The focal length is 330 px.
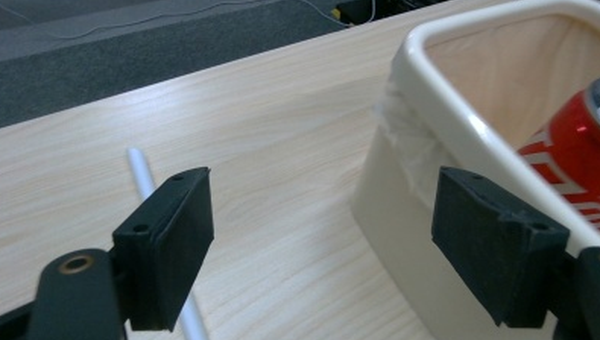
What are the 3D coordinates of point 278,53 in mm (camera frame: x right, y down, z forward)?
(-24, -132, 373)

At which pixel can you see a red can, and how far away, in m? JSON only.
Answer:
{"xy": [577, 155], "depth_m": 0.140}

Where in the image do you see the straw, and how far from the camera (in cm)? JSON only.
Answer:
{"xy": [143, 175], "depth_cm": 26.7}

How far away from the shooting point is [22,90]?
113.6 cm

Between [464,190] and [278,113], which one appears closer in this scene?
[464,190]

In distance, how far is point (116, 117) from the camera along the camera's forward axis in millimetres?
302

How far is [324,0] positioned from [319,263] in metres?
1.629

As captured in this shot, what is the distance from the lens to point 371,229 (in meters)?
0.246

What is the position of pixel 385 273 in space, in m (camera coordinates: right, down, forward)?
(0.063, 0.078, 0.247)

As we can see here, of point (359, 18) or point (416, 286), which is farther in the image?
point (359, 18)

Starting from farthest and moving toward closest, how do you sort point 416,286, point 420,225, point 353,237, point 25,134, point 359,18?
point 359,18, point 25,134, point 353,237, point 416,286, point 420,225

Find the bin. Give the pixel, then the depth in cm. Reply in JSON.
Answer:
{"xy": [464, 120], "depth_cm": 12.8}

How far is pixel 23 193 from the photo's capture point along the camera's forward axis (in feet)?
0.832

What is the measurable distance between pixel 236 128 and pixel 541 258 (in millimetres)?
271

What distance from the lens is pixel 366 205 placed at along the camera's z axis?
0.789 feet

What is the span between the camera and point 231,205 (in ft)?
0.868

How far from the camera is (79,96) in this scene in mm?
1145

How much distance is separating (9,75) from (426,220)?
5.043 ft

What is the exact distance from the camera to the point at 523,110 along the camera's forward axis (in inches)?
10.00

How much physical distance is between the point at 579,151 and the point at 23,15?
186.8 cm
